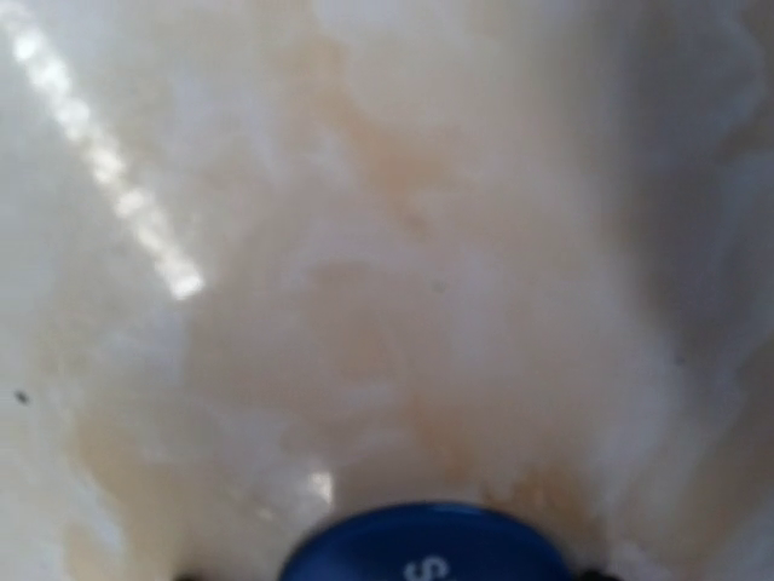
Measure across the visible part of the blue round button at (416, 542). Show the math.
True span ≈ 3.6 cm
Edges: (305, 542), (548, 542)
Span in the image = 548 − 305 = 243 px
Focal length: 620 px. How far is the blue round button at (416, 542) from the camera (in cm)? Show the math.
Distance = focal length × true span / span in the image = 620 × 3.6 / 243 = 9.2 cm
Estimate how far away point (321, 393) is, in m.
0.079
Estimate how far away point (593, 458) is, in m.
0.083
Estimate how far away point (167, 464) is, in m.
0.083
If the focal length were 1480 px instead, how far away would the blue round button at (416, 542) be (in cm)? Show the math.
Distance = focal length × true span / span in the image = 1480 × 3.6 / 243 = 21.9 cm
